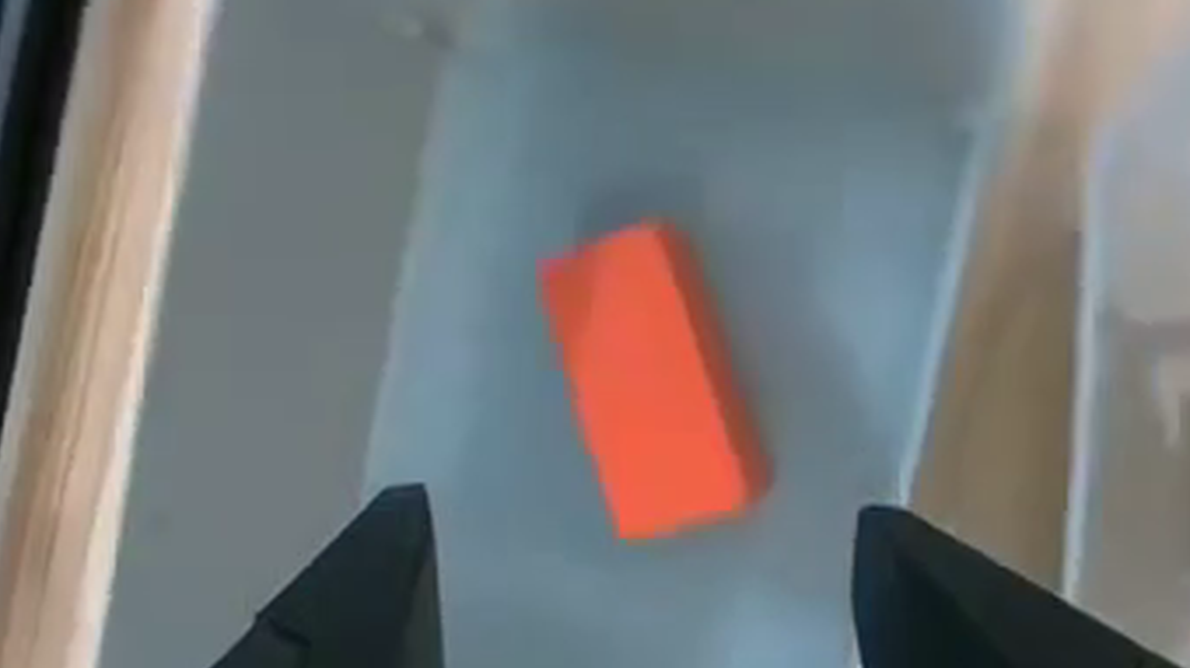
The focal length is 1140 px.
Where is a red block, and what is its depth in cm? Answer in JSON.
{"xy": [652, 382], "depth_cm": 23.1}
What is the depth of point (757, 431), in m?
0.252
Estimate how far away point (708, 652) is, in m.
0.259
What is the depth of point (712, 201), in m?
0.256
